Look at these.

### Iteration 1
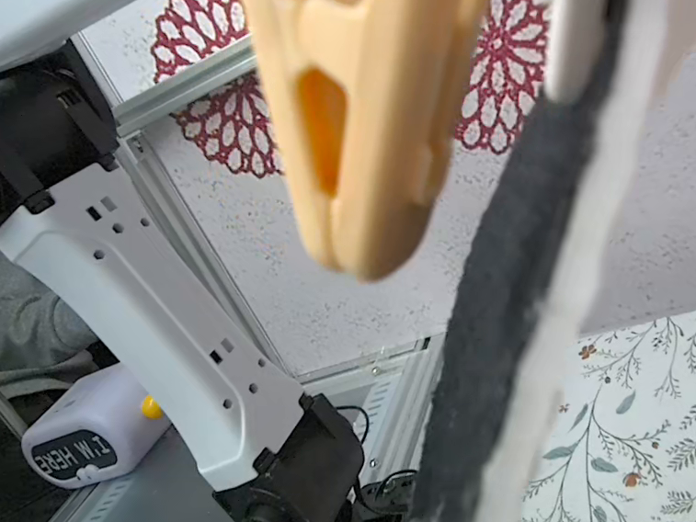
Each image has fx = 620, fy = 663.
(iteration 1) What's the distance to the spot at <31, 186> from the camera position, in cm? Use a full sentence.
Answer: The distance between the lens and the spot at <31, 186> is 35.7 centimetres.

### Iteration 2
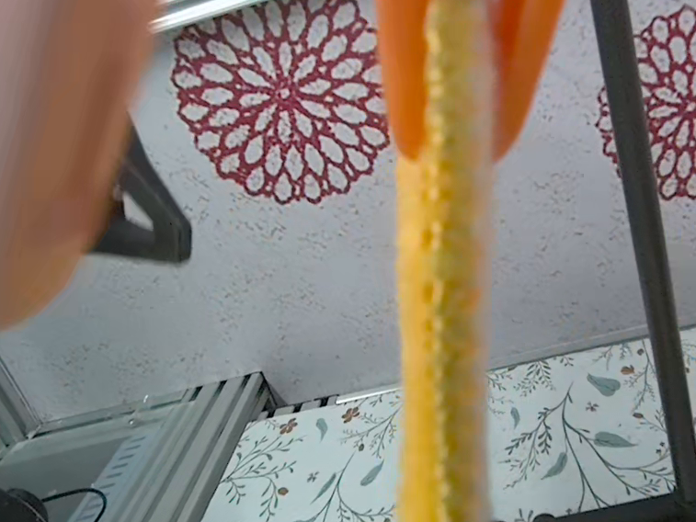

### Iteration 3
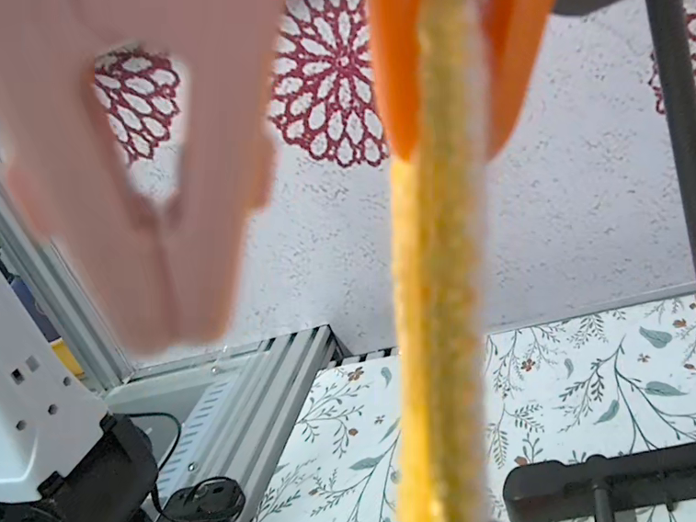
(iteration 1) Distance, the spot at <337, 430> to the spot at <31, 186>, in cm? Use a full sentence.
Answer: The Euclidean distance from the spot at <337, 430> to the spot at <31, 186> measures 22.8 centimetres.

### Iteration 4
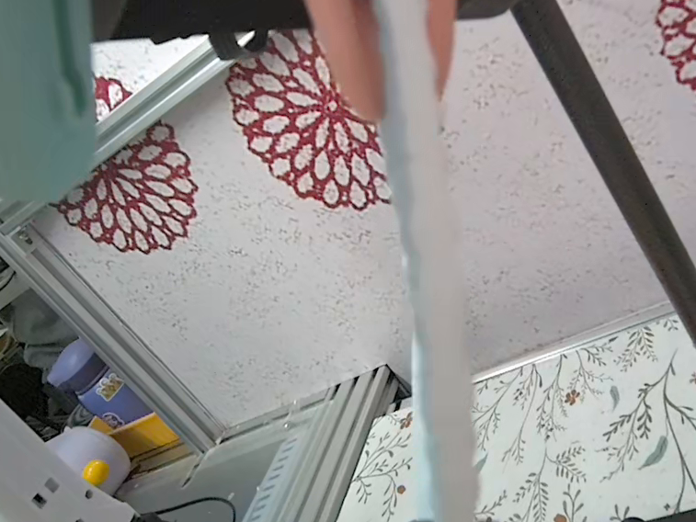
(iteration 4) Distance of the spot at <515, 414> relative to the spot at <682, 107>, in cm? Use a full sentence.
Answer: distance from the spot at <682, 107> to the spot at <515, 414> is roughly 28.1 centimetres
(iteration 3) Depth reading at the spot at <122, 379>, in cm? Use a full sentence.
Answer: The photo places the spot at <122, 379> at a depth of 86.9 centimetres.
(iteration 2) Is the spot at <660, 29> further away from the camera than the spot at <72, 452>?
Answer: No.
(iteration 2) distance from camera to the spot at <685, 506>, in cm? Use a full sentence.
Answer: By my estimate, the spot at <685, 506> is 35.4 centimetres from the camera.
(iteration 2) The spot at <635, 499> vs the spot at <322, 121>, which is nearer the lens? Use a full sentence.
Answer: Between the spot at <635, 499> and the spot at <322, 121>, the one that comes first in depth is the spot at <635, 499>.
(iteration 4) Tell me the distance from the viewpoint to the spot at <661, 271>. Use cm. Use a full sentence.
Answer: Along the camera's viewing axis, the spot at <661, 271> is 24.5 centimetres out.
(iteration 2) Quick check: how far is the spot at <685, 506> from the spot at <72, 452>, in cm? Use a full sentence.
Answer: In the real scene, the spot at <685, 506> and the spot at <72, 452> are separated by 62.1 centimetres, point to point.
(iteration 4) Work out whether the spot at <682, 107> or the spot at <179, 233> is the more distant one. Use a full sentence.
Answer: Out of the spot at <682, 107> and the spot at <179, 233>, the one further from the camera is the spot at <179, 233>.
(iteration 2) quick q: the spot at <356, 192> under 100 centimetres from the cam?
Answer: Yes.
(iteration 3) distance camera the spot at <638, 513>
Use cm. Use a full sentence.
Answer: Along the camera's viewing axis, the spot at <638, 513> is 38.8 centimetres out.
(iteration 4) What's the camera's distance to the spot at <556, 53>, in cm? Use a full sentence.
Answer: From the lens, the spot at <556, 53> is about 21.3 centimetres away.
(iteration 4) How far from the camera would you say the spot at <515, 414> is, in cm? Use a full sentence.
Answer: From the lens, the spot at <515, 414> is about 52.4 centimetres away.
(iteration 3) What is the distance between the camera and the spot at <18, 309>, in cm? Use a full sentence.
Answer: The estimated depth of the spot at <18, 309> from the camera is 41.0 centimetres.
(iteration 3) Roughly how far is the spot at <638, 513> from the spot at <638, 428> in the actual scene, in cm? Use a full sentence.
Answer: The real-world distance between the spot at <638, 513> and the spot at <638, 428> is approximately 7.0 centimetres.
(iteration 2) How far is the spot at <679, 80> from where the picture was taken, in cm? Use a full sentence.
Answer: The range from the camera to the spot at <679, 80> is 50.5 centimetres.
